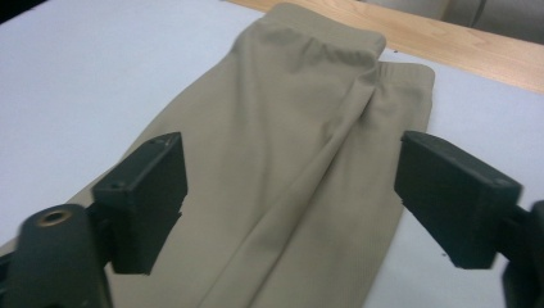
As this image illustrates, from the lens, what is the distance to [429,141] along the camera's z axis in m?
0.090

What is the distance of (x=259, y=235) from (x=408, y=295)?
8.1 centimetres

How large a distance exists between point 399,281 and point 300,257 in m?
0.051

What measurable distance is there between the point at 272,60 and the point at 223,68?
0.142 ft

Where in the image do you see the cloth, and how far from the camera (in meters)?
[289, 128], 0.203 meters

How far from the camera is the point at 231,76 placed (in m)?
0.239

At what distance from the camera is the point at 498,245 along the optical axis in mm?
70

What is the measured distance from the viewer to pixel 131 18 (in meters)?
0.309

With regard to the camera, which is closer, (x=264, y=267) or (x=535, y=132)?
(x=264, y=267)

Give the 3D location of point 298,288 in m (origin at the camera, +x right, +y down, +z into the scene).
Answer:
(0.014, 0.068, 0.141)

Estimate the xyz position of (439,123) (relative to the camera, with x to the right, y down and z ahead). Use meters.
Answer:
(0.119, -0.021, 0.196)

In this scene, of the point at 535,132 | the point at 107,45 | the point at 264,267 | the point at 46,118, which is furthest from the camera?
the point at 107,45

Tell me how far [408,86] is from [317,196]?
0.121m

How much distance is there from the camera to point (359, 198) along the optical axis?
167 mm

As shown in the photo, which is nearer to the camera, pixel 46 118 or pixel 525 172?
pixel 525 172

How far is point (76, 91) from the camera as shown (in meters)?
0.245

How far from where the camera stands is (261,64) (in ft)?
0.769

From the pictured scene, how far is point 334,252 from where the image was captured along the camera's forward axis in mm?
150
